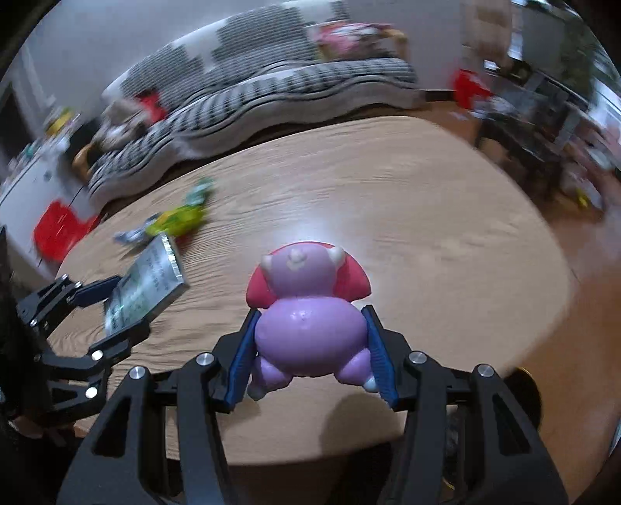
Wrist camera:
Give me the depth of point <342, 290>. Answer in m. 0.109 meters.
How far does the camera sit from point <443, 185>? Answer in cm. 30.6 centimeters.
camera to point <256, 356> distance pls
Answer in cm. 10.0 centimeters.
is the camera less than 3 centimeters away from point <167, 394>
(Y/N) N.
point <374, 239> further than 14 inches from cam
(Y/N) N.
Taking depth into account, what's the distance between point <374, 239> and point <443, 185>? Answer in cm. 15.3 centimeters.
